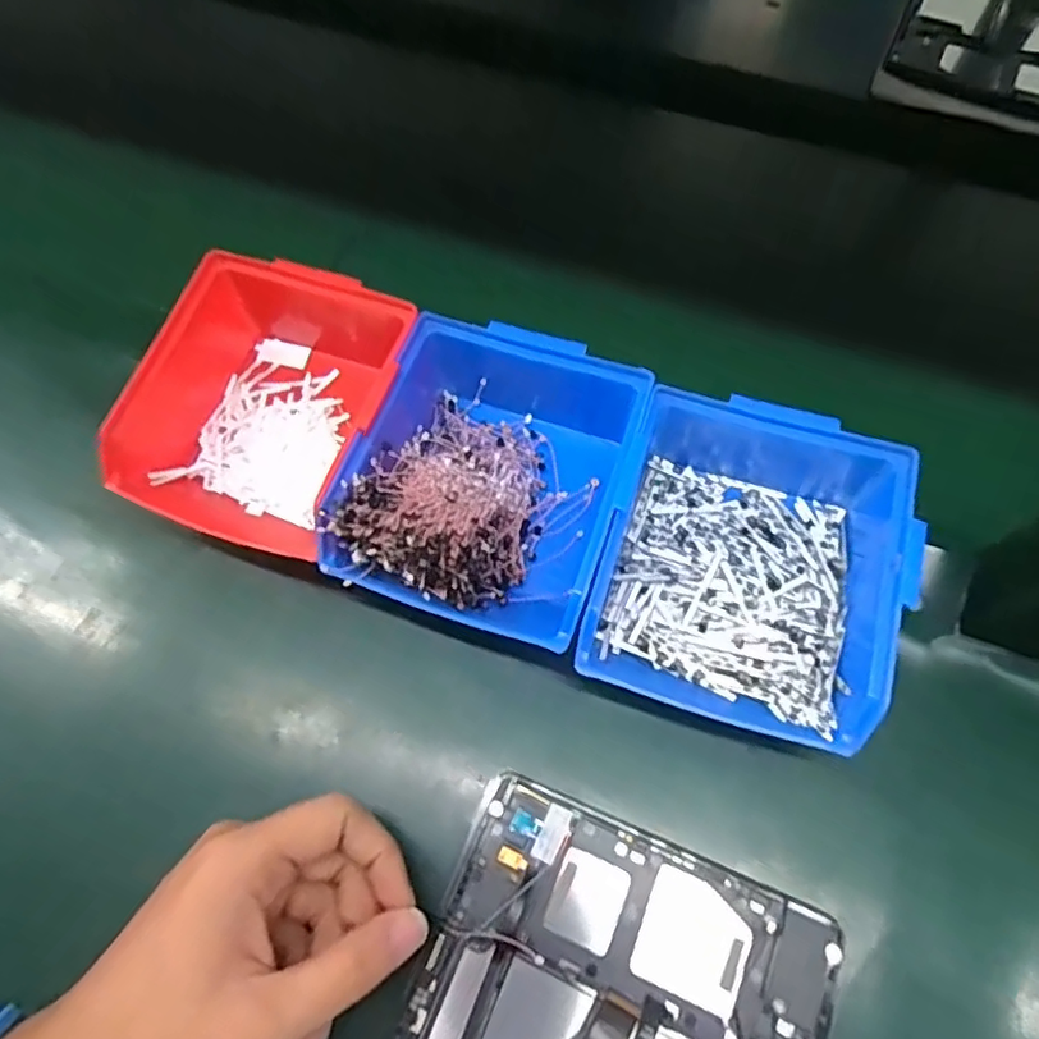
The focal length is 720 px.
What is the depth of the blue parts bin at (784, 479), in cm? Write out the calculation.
Edges: (807, 415), (718, 722)
Physical size ≈ 14.8 cm
Size in pixels = √((807 - 718)² + (722 - 415)²) = 320 px
Distance from the camera = focal length × physical size / size in pixels = 720 × 14.8 / 320 = 33.3 cm
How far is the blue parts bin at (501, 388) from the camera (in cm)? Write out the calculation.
Edges: (527, 331), (434, 616)
Physical size ≈ 14.4 cm
Size in pixels = √((527 - 434)² + (616 - 331)²) = 300 px
Distance from the camera = focal length × physical size / size in pixels = 720 × 14.4 / 300 = 34.6 cm
